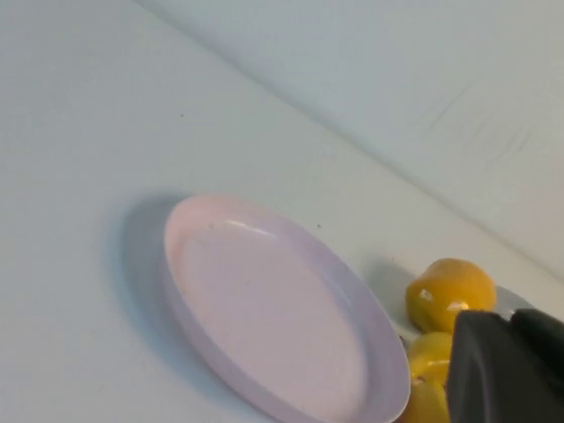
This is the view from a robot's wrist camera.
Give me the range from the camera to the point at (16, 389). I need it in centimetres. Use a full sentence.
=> Seen from the camera, the point at (16, 389) lies at a depth of 24.4 cm.
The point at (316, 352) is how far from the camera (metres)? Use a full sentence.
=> The point at (316, 352) is at a depth of 0.389 m.
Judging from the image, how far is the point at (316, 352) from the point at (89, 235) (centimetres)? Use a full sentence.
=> Taking depth into account, the point at (316, 352) and the point at (89, 235) are 15.8 cm apart.
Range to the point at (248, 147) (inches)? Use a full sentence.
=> In this image, the depth of the point at (248, 147) is roughly 23.1 in.
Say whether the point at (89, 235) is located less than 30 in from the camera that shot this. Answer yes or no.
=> Yes
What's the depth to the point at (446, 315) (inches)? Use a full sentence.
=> The z-distance from the camera to the point at (446, 315) is 19.1 in.
